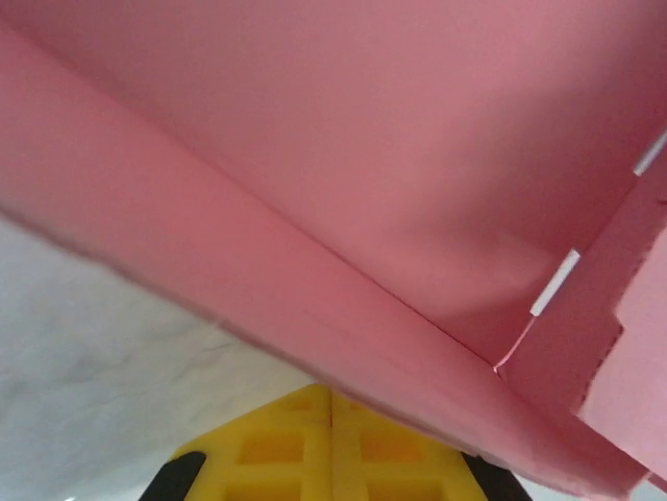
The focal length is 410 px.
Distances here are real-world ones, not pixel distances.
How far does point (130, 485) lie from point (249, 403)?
0.095 ft

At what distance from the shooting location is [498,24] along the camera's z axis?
7.8 centimetres

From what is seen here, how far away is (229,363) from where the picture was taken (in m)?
0.083

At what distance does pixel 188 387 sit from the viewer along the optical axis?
8.1 cm

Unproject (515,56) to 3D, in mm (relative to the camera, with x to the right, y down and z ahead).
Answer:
(37, -39, 80)

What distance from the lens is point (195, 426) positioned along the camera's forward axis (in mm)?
84

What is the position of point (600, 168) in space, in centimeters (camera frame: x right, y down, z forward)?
(6.1, -1.9, 9.1)

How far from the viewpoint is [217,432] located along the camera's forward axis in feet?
0.225

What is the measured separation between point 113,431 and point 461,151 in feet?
0.290

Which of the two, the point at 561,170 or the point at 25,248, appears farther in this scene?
the point at 561,170

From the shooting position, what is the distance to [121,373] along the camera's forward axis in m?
0.075

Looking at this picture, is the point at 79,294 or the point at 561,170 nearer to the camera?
the point at 79,294

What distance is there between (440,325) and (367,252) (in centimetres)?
2.7

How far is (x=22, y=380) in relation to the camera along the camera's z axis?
70 millimetres

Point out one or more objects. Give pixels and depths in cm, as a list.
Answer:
- box [365,157]: 7.9 cm

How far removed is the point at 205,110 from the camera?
68 millimetres

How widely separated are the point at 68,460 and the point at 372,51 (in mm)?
95
